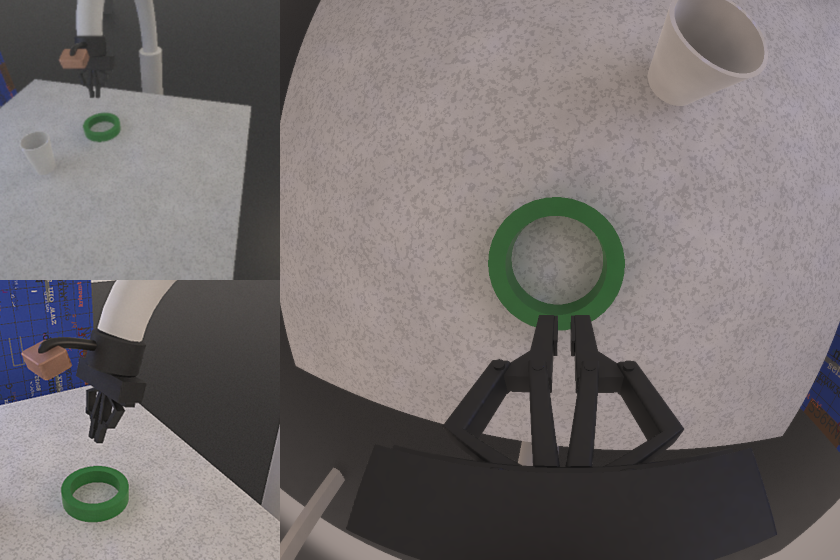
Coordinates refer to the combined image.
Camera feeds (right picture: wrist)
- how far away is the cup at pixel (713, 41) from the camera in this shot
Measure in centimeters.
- 13.0 centimeters from the camera.
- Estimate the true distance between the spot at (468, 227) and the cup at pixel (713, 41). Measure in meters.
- That's roughly 0.249 meters.
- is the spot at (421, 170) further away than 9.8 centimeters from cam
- Yes
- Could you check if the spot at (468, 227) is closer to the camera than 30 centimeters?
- Yes
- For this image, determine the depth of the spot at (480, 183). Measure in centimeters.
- Around 21.4 centimeters.
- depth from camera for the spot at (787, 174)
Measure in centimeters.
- 19.8 centimeters.
